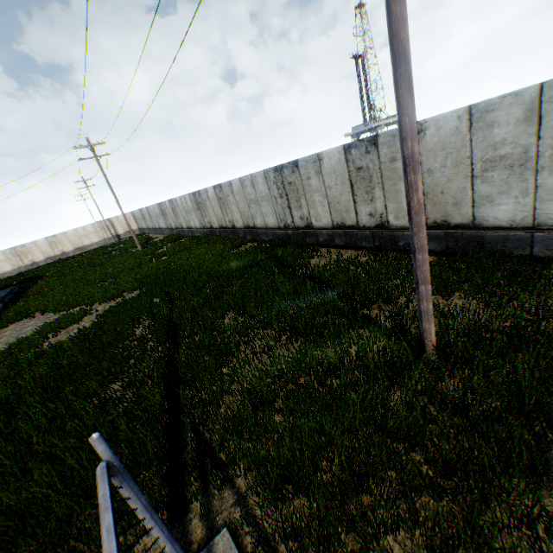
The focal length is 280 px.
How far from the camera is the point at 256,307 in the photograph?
27.0 ft

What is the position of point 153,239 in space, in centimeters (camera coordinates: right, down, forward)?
(-1453, -433, 3262)

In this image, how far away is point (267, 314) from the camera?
24.6 feet

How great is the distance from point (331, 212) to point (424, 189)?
3724mm

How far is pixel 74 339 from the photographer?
909cm

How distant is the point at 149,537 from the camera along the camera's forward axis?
136 inches

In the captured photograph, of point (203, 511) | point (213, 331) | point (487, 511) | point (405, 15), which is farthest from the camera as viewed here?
point (213, 331)

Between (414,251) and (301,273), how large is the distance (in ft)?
17.6

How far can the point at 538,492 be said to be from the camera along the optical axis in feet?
8.50

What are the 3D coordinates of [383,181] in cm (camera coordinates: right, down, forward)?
(335, -297, 867)

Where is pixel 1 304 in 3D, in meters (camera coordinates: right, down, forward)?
(-18.58, 1.90, 18.67)

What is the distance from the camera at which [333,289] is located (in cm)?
771

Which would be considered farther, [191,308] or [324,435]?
[191,308]

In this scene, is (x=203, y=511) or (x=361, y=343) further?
(x=361, y=343)

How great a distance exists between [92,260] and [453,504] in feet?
104

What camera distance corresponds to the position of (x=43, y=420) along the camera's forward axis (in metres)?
5.84

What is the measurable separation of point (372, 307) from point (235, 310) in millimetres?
3989

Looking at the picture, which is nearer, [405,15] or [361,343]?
[405,15]

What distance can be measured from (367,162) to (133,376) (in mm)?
8785

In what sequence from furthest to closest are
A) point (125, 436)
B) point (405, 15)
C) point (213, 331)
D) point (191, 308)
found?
1. point (191, 308)
2. point (213, 331)
3. point (125, 436)
4. point (405, 15)

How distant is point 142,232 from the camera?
42.1 meters

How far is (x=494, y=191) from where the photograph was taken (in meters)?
6.58

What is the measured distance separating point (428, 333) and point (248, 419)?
3.20m
